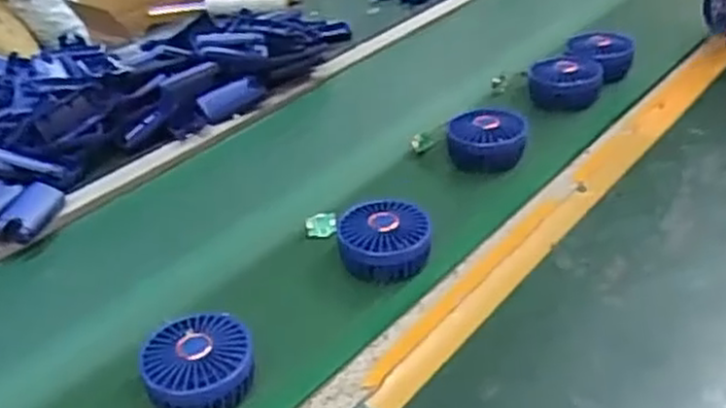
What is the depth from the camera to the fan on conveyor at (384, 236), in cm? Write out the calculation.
Opposite edges: (336, 240), (432, 240)
Real size parallel to the image plane ≈ 9.2 cm
Size in the image = 432 - 336 = 96 px
Focal length ≈ 740 px
Depth = focal length × real size / size in the image = 740 × 9.2 / 96 = 70.9 cm
